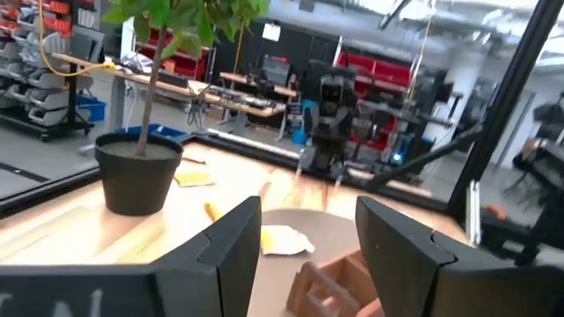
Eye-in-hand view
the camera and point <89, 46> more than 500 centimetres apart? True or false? false
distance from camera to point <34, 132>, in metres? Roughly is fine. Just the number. 2.52
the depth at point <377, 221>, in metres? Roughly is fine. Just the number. 0.09
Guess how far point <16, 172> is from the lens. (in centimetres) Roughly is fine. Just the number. 193
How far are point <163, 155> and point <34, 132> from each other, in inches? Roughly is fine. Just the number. 115
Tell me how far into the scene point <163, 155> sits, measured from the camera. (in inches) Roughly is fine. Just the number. 17
